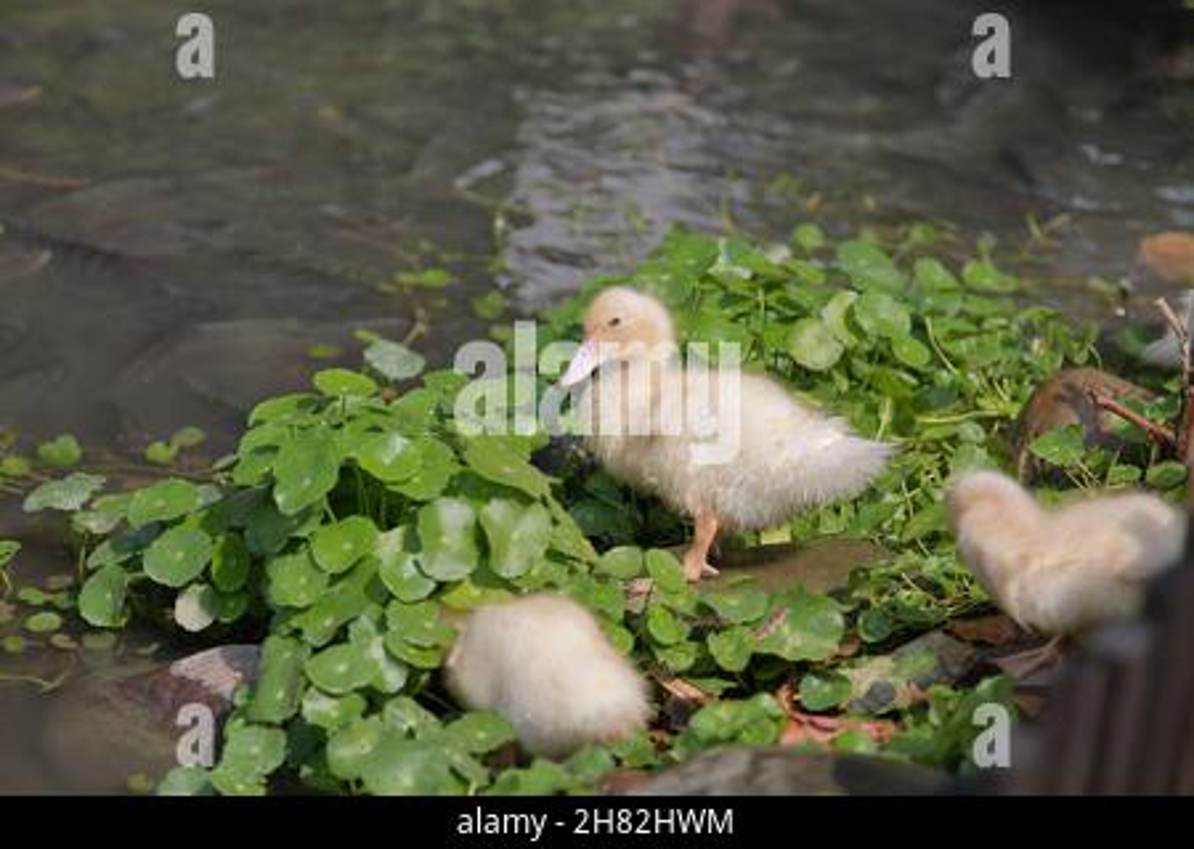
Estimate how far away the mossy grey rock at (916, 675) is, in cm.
386.3
